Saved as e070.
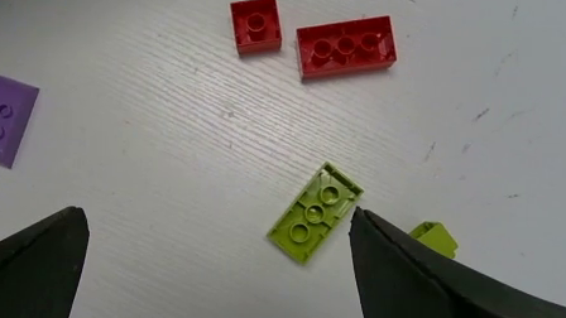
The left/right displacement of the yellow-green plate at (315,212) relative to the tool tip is 5.7 cm right.
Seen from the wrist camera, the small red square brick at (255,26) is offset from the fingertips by 1.6 cm right.
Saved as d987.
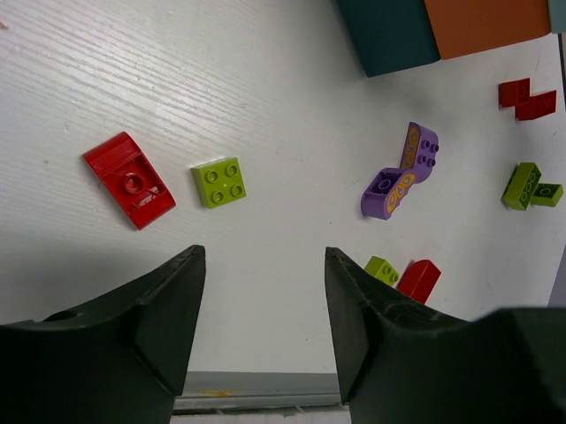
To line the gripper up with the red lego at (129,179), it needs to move 9.3 cm left.
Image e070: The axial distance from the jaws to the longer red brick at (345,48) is 19.8 cm.
